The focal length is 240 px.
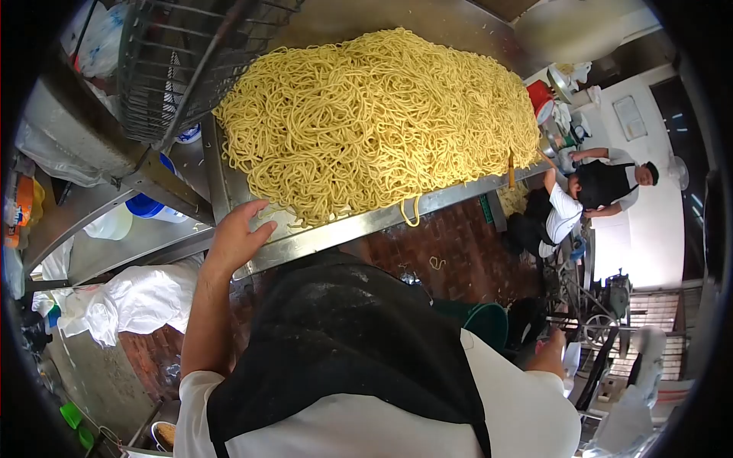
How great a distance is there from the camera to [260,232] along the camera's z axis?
361 millimetres

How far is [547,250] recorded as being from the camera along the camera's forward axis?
1.481 metres

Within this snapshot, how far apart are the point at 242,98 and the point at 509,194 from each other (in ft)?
6.587

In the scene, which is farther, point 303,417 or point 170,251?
point 170,251

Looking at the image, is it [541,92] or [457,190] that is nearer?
[457,190]

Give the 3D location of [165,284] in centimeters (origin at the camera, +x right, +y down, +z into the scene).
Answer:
(-92.6, 24.3, 77.9)

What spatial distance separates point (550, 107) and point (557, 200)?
25.44 inches

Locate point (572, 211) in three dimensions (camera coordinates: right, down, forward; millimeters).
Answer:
(1484, -145, 1180)

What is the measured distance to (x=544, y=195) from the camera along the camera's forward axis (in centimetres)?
135.5

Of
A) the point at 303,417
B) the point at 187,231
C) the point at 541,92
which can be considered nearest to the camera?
the point at 303,417

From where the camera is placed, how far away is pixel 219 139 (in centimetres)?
46.9

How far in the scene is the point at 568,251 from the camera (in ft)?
5.913

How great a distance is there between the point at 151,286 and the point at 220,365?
0.898 metres

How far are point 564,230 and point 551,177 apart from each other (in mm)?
430

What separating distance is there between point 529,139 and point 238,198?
44.95 inches

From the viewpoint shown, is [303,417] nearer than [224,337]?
Yes

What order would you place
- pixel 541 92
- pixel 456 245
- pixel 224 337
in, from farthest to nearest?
pixel 456 245, pixel 541 92, pixel 224 337

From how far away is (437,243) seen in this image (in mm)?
1597

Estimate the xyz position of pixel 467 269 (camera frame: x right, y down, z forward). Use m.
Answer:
(0.786, 0.285, 1.666)

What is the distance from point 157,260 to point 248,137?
3.309 feet

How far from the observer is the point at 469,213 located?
67.24 inches

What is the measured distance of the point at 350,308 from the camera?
0.273 meters

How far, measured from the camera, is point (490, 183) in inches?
29.30
